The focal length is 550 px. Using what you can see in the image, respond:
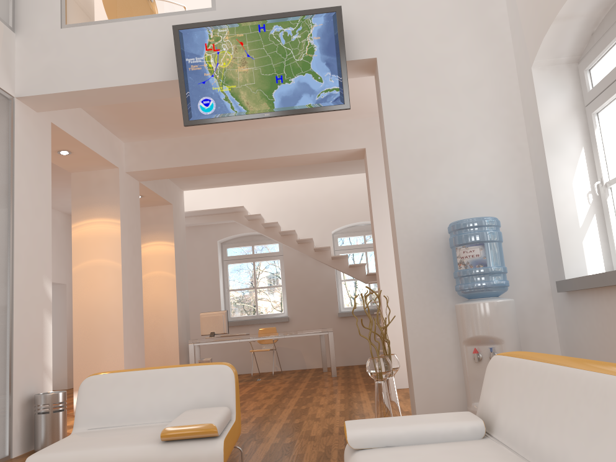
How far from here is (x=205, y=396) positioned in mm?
3141

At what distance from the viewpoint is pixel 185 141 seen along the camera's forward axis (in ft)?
23.6

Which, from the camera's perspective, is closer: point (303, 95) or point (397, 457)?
point (397, 457)

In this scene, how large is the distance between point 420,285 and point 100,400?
2.43 metres

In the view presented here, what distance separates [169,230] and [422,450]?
7.67m

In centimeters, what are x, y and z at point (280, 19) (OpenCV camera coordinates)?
(-22, -171, 445)

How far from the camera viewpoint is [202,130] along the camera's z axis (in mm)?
7058

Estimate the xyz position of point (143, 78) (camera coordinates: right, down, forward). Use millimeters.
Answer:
(-1417, -1313, 4730)

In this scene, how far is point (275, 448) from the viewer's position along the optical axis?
389cm

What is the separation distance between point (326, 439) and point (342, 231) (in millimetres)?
7388

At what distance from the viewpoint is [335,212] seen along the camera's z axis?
10942 millimetres

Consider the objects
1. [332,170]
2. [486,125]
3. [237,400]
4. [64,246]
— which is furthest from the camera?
[64,246]

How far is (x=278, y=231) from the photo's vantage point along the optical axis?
32.2 ft

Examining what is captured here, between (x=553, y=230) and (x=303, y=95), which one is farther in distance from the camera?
(x=303, y=95)

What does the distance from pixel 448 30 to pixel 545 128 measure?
1.20 meters

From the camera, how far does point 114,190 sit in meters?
6.95

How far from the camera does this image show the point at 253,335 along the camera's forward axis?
852cm

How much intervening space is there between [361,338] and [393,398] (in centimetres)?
616

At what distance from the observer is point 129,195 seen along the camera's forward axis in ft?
23.9

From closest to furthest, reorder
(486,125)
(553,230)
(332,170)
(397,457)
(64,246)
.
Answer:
1. (397,457)
2. (553,230)
3. (486,125)
4. (332,170)
5. (64,246)

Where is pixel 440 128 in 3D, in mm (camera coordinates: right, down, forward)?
(1076, -831, 4487)

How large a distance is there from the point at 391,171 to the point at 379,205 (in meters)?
2.46
